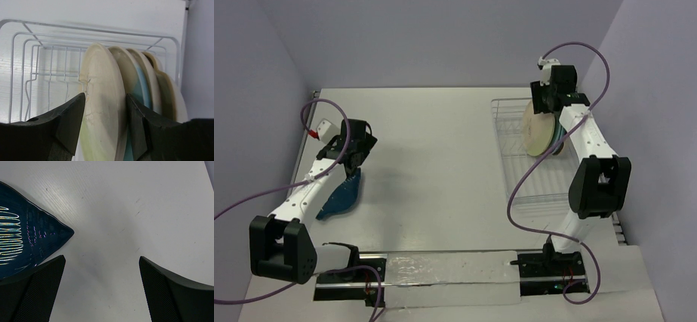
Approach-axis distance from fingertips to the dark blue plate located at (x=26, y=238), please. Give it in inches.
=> 2.3
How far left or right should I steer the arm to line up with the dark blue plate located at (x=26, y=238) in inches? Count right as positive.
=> -5.0
